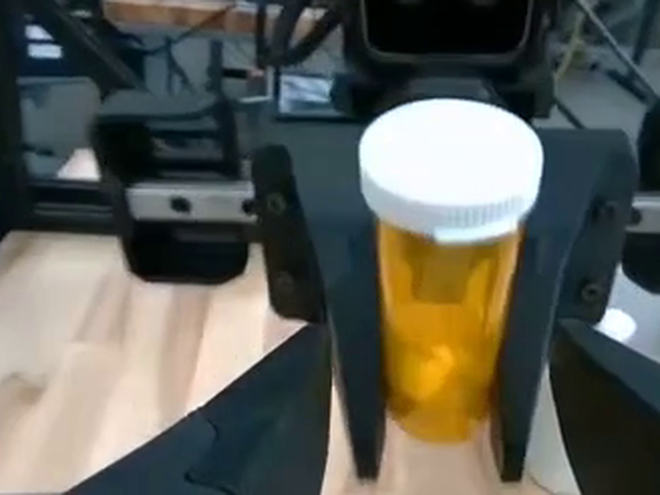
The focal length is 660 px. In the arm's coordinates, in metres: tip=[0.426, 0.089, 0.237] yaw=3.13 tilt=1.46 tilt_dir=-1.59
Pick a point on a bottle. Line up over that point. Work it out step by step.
Bottle: pixel (441, 318)
Spot straight below the gripper: (454, 357)
Error right in the picture ~ -0.004 m
Error up in the picture ~ -0.003 m
Picture right, in the arm's axes = (cos(yaw), sin(yaw)) = (cos(3.13), sin(3.13)) = (-1.000, 0.012)
Picture up, in the arm's axes = (-sin(yaw), cos(yaw)) = (-0.012, -1.000)
Move = error right * picture right + error up * picture up = -0.004 * (-1.000, 0.012) + (-0.003) * (-0.012, -1.000) = (0.004, 0.003) m
New position = tip + move = (0.426, 0.089) + (0.004, 0.003) = (0.430, 0.092) m
Distance to move = sqrt(0.004**2 + 0.003**2) = 0.005 m
Lined up before moving (within 0.02 m)? 0.005 < 0.02, so yes
